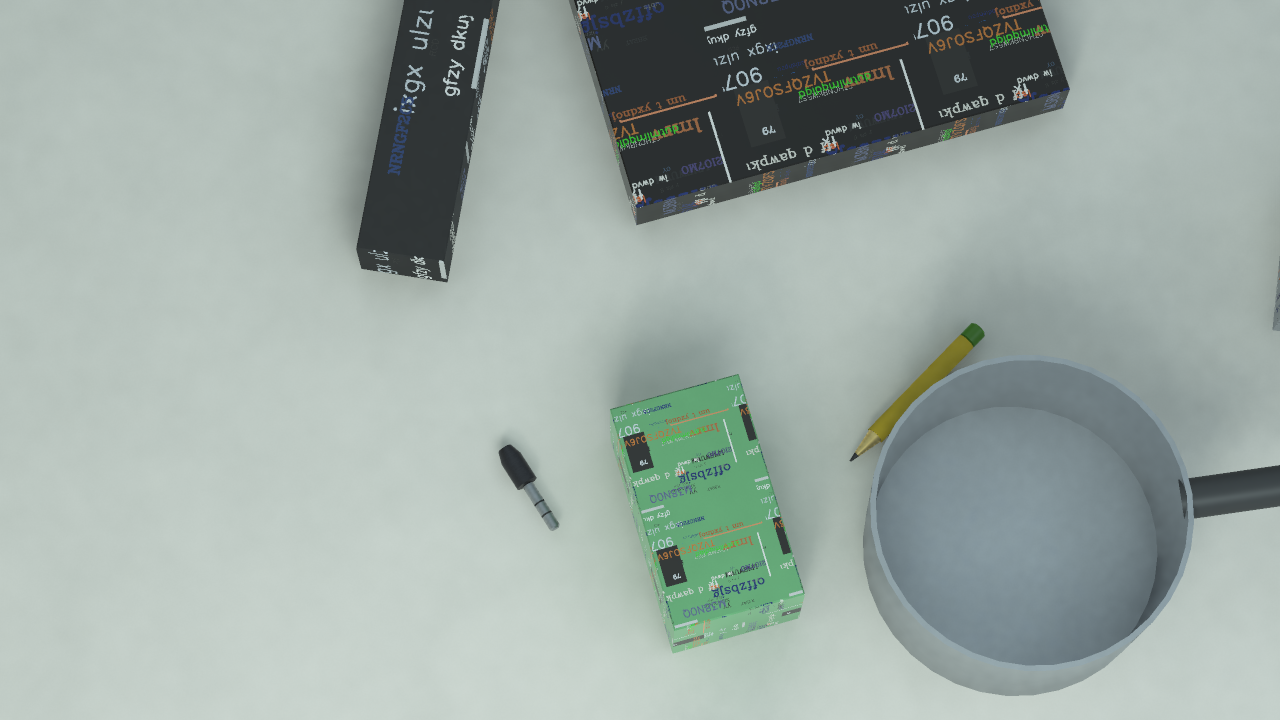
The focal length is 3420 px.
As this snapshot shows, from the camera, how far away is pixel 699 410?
1.833 m

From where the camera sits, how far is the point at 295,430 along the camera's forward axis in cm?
190.2

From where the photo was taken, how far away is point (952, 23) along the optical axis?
1929mm

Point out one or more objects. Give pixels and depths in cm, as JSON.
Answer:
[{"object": "pen", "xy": [921, 386], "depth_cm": 189.9}, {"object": "pot", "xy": [1034, 523], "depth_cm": 188.6}]

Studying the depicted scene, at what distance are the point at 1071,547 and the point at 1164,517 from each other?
0.056m

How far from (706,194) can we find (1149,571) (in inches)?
12.67

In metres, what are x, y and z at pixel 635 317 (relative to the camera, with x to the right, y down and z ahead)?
(-0.003, -0.024, 1.919)

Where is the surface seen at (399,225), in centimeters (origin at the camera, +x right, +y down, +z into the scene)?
(-13.3, -7.4, 189.0)

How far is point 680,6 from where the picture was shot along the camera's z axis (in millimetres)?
1931

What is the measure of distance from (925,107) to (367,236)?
320 millimetres

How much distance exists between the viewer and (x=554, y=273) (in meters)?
1.926

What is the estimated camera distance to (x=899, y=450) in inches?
73.68

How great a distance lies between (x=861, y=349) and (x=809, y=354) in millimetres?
29

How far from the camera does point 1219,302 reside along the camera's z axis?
192.3cm

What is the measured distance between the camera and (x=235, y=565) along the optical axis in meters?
1.882
